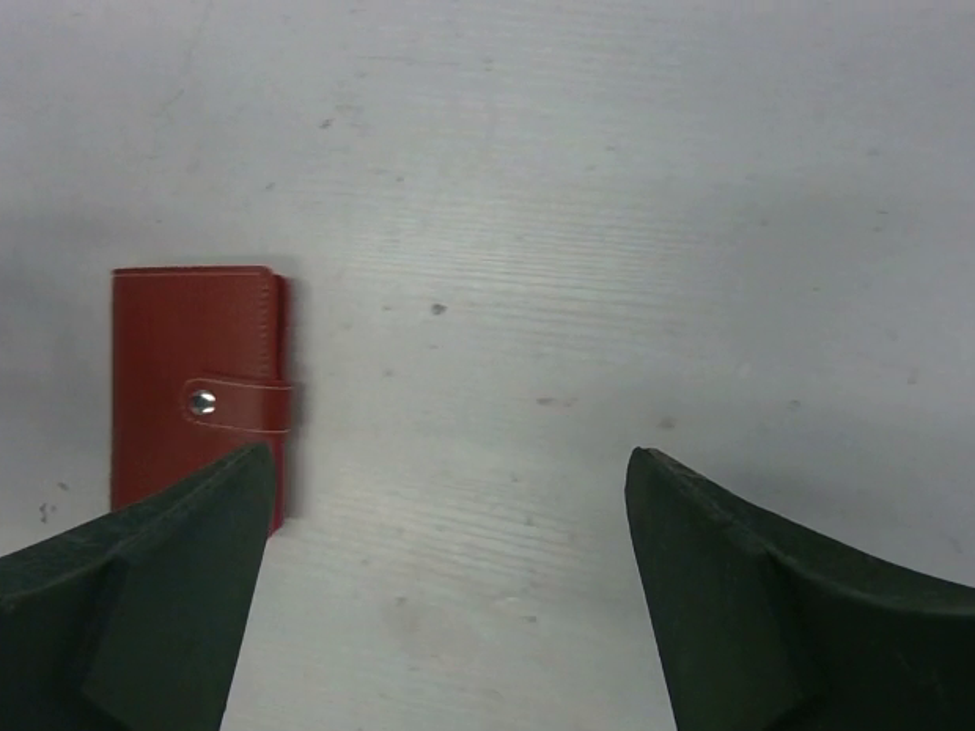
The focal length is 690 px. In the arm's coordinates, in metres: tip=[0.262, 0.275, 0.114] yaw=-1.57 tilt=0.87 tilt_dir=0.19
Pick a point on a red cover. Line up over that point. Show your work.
Red cover: pixel (200, 401)
Spot straight below the gripper: (517, 418)
Error right in the picture ≈ -0.120 m
Error up in the picture ≈ 0.005 m
Picture right, in the arm's axes = (cos(yaw), sin(yaw)) = (cos(-1.57), sin(-1.57)) = (0.001, -1.000)
Picture up, in the arm's axes = (-sin(yaw), cos(yaw)) = (1.000, 0.001)
Move = error right × picture right + error up × picture up = -0.120 × (0.001, -1.000) + 0.005 × (1.000, 0.001) = (0.005, 0.120) m
Target = tip + move = (0.262, 0.275) + (0.005, 0.120) = (0.267, 0.395) m
Length of the move = √(0.005² + 0.120²) = 0.120 m
Lined up before the move (within 0.02 m)? 0.120 ≥ 0.02, so no
